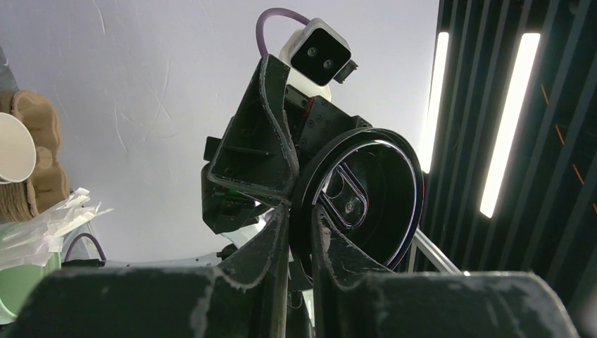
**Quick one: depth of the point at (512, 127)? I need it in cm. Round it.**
about 184 cm

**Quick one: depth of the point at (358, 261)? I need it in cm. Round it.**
about 8 cm

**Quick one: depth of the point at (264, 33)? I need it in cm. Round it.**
about 68 cm

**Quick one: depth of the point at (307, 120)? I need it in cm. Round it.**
about 25 cm

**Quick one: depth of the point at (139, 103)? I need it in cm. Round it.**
about 68 cm

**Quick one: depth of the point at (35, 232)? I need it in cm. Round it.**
about 30 cm

